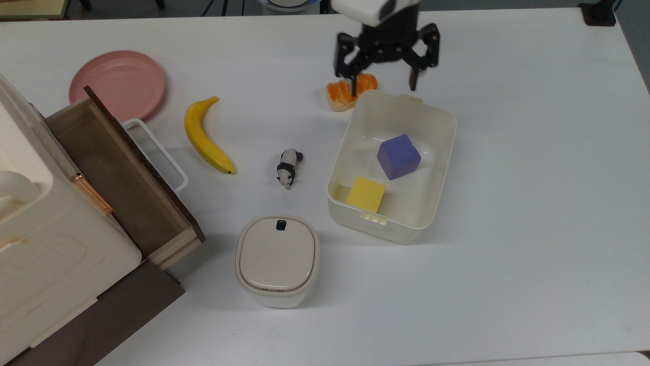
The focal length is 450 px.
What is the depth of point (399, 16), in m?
0.56
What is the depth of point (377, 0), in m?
0.51
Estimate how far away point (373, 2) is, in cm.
50.7
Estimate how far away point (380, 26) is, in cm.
57.7
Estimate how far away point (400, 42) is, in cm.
62.6
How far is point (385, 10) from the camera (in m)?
0.52
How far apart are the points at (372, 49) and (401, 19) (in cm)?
7.1
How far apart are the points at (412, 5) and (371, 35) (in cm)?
6.3
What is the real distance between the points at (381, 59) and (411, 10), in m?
0.09
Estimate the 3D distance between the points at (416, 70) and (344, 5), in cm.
18.8
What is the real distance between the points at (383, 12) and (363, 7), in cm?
2.6
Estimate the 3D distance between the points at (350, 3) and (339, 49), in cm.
11.1
